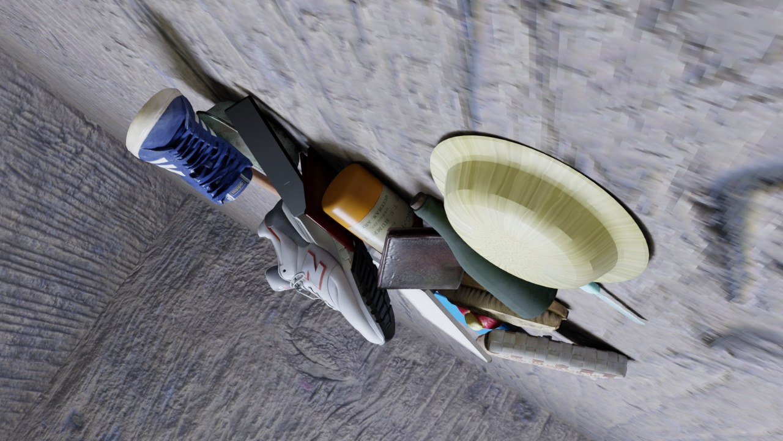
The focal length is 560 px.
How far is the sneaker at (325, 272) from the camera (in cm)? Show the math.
Edge pixels: (257, 233), (391, 305)
Real size across the view ≈ 19.7 cm
Apparent size = √((391 − 257)² + (305 − 233)²) = 152 px
Distance = focal length × real size / apparent size = 560 × 19.7 / 152 = 72.6 cm
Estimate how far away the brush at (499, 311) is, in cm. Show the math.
Edge pixels: (438, 290), (559, 326)
Real size across the view ≈ 16.4 cm
Apparent size = √((559 − 438)² + (326 − 290)²) = 126 px
Distance = focal length × real size / apparent size = 560 × 16.4 / 126 = 72.9 cm
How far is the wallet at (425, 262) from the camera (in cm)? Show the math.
Edge pixels: (378, 270), (463, 270)
Real size across the view ≈ 9.5 cm
Apparent size = 463 − 378 = 85 px
Distance = focal length × real size / apparent size = 560 × 9.5 / 85 = 62.6 cm
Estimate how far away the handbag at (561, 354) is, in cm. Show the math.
Edge pixels: (477, 338), (626, 370)
Real size across the view ≈ 21.1 cm
Apparent size = √((626 − 477)² + (370 − 338)²) = 152 px
Distance = focal length × real size / apparent size = 560 × 21.1 / 152 = 77.7 cm
